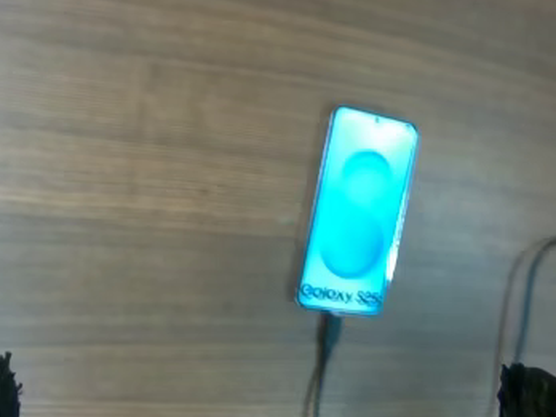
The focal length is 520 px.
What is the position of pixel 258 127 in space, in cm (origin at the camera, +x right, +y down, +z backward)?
(-1.4, -5.5, -35.4)

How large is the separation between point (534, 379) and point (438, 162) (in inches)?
13.12

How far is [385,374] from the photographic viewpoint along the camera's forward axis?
1.351 feet

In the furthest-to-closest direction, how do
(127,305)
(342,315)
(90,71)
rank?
(342,315), (127,305), (90,71)

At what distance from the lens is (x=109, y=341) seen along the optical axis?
0.336 meters

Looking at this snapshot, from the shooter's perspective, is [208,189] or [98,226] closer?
[98,226]

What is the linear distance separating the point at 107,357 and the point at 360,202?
0.666ft

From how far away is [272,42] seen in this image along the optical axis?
0.351m

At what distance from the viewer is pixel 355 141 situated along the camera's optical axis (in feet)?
1.216

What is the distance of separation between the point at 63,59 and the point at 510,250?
14.69 inches

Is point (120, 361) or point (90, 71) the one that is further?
point (120, 361)

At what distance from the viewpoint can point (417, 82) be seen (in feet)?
1.287

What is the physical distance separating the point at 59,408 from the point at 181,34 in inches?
9.94

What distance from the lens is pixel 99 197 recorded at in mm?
324

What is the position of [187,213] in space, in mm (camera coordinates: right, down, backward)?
(-60, 3, -344)

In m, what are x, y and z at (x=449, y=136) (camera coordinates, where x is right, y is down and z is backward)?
(0.134, -0.056, -0.407)

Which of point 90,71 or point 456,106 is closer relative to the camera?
point 90,71

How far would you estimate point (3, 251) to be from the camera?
30.8 cm

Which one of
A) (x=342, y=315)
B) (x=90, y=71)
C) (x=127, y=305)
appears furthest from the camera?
(x=342, y=315)

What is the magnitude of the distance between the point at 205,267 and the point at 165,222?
0.041 meters

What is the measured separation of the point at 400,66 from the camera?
386 mm

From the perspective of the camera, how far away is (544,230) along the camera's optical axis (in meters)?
0.452

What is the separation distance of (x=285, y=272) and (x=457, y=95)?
7.62 inches
